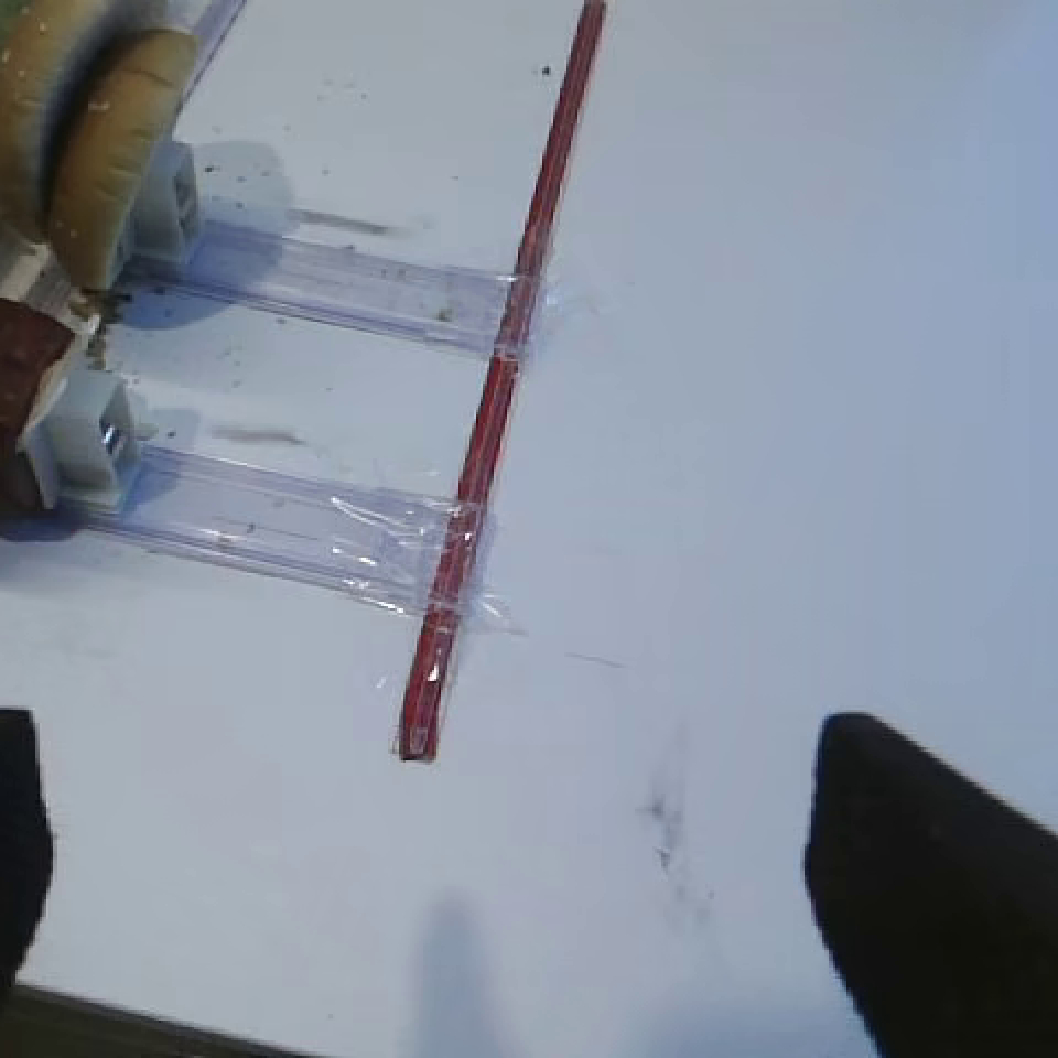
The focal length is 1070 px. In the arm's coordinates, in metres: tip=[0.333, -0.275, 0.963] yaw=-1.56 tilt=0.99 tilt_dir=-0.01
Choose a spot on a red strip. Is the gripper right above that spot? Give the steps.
Red strip: at (501, 364)
Spot straight below the gripper: (404, 1038)
Error right in the image ~ 0.032 m
Error up in the image ~ 0.211 m
Image right, in the arm's axes = (cos(yaw), sin(yaw)) = (cos(-1.56), sin(-1.56)) = (0.011, -1.000)
Image up, in the arm's axes = (-sin(yaw), cos(yaw)) = (1.000, 0.011)
Move = error right * image right + error up * image up = 0.032 * (0.011, -1.000) + 0.211 * (1.000, 0.011) = (0.211, -0.030) m
Target = tip + move = (0.333, -0.275) + (0.211, -0.030) = (0.544, -0.305) m
Length of the move = sqrt(0.211**2 + (-0.030)**2) = 0.213 m
Lined up (within 0.02 m)? 0.213 >= 0.02, so no
